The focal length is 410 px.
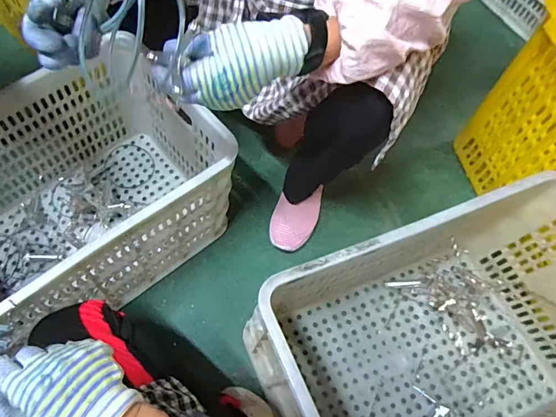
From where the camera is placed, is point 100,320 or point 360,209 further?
point 360,209

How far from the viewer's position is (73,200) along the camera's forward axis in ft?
2.643

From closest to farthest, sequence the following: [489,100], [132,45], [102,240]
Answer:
[102,240], [132,45], [489,100]

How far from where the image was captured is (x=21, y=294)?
1.596 ft

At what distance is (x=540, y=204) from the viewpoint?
0.744m

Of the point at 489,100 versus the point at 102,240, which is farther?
the point at 489,100

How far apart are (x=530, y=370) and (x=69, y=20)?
0.952m

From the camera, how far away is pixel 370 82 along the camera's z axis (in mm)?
508

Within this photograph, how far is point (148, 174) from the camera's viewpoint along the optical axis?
0.906m

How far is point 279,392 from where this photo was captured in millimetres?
659

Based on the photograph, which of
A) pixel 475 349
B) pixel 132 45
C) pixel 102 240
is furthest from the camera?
pixel 475 349

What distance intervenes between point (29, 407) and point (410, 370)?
27.53 inches

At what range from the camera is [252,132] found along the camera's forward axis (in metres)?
1.027

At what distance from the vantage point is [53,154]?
0.792 m

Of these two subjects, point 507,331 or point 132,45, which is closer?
point 132,45

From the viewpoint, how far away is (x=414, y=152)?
1056 mm

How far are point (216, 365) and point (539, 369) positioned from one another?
0.603 m

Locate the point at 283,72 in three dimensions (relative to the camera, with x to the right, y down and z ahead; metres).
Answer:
(0.003, -0.148, 0.459)

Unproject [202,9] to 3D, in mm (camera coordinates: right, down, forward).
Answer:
(-133, -340, 698)

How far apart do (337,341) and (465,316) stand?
25.5cm

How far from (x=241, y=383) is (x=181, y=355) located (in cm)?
12.9

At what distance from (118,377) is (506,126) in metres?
0.864

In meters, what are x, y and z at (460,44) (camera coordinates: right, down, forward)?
(0.534, -0.493, 1.370)
